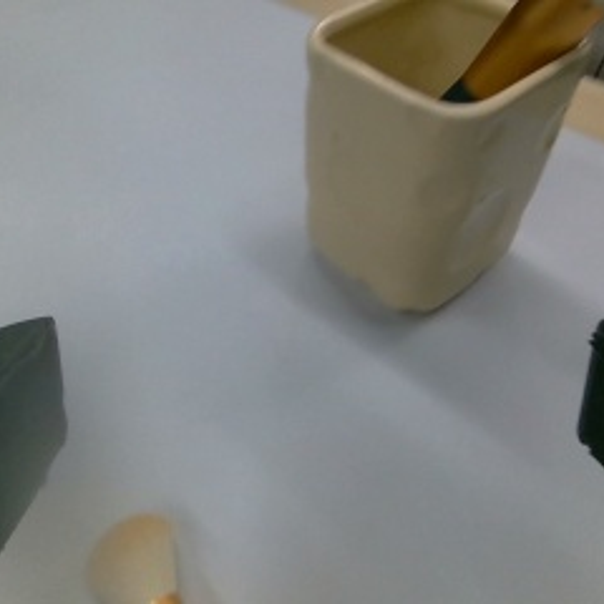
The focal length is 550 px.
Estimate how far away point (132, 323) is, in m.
0.259
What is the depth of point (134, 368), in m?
0.243
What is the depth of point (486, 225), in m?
0.220
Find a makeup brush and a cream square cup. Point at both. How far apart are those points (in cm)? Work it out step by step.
Makeup brush: pixel (132, 559), depth ~ 17.1 cm
Cream square cup: pixel (426, 164), depth ~ 18.2 cm
Gap in the image plane ~ 15.8 cm
Depth gap = 18.2 - 17.1 = 1.1 cm
Straight-line distance = sqrt(gap in the image plane**2 + depth gap**2) = sqrt(15.8**2 + 1.1**2) = 15.8 cm
